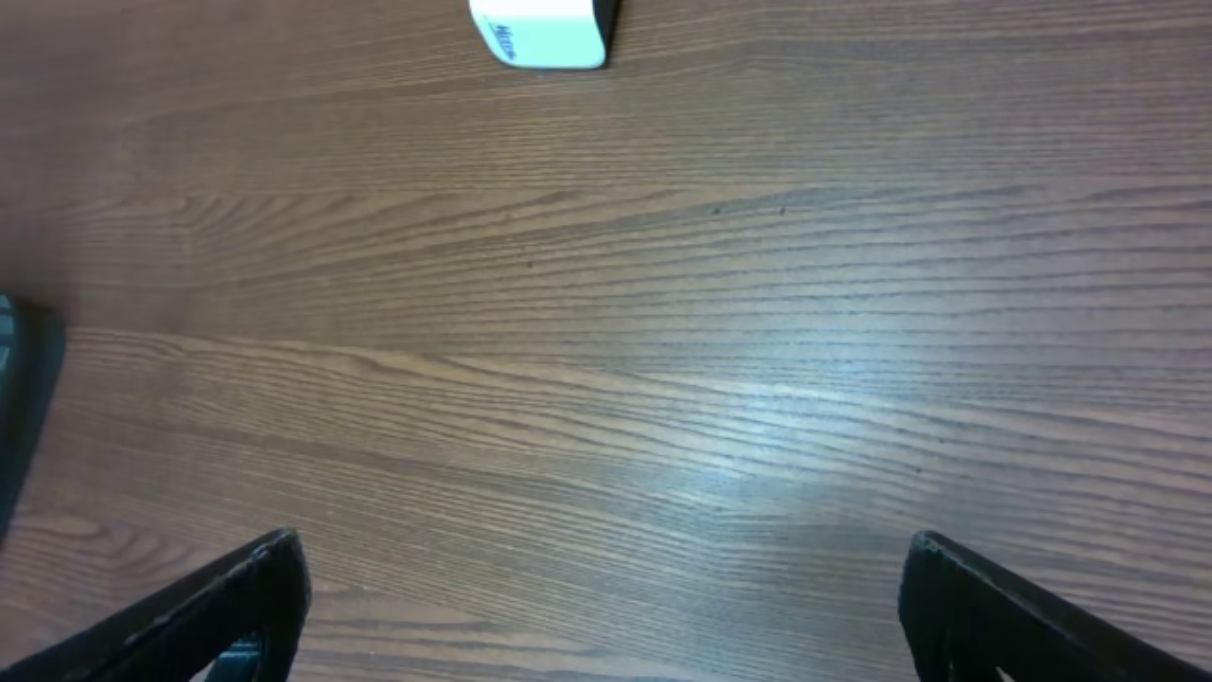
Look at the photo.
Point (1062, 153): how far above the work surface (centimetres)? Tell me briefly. Point (1062, 153) is 0.0 cm above the work surface.
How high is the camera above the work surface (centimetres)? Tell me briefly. The lens's height over the work surface is 36.5 cm.
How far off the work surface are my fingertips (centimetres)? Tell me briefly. The tool tip's height over the work surface is 27.1 cm.
